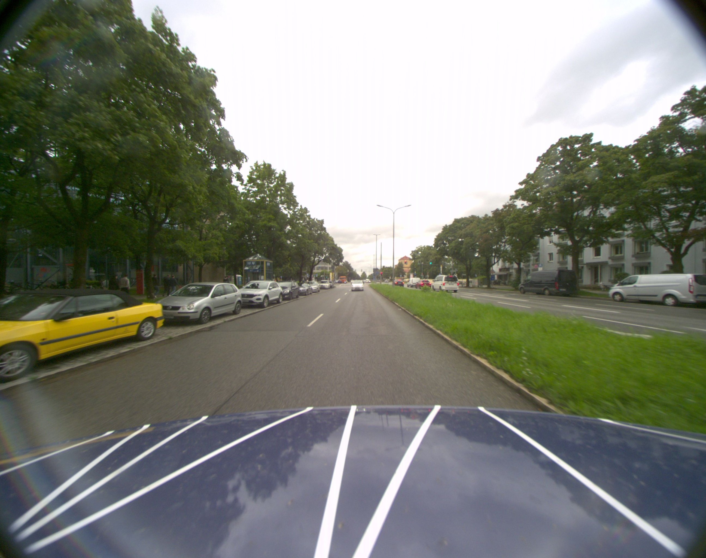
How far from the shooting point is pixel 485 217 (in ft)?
138

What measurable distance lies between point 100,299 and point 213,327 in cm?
382

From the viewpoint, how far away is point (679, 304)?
14447 millimetres

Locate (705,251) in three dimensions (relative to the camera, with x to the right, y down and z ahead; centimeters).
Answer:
(3064, -262, 2166)

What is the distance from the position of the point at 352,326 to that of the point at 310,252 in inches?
1247

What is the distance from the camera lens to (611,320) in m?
9.57

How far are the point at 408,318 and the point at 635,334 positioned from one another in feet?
21.3

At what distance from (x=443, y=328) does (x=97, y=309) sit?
8.19 m

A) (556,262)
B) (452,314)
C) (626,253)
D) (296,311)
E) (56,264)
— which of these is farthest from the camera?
(556,262)

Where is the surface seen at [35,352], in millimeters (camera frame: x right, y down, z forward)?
(-5368, 1195, 4169)

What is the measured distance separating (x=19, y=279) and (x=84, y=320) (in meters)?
25.4

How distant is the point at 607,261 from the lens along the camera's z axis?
30664 millimetres

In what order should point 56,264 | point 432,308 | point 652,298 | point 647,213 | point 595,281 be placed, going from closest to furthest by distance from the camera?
point 432,308
point 652,298
point 647,213
point 56,264
point 595,281

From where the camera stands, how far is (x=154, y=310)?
22.3ft

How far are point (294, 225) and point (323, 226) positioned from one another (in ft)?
39.1

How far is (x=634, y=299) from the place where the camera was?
54.6 feet

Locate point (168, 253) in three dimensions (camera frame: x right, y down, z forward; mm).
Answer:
(-14771, -2272, 19725)

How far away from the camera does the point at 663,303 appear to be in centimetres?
1498

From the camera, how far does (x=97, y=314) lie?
547 centimetres

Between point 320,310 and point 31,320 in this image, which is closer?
point 31,320

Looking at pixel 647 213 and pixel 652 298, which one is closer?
pixel 652 298

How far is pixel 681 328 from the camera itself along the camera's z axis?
7945mm

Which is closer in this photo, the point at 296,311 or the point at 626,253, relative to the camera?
the point at 296,311
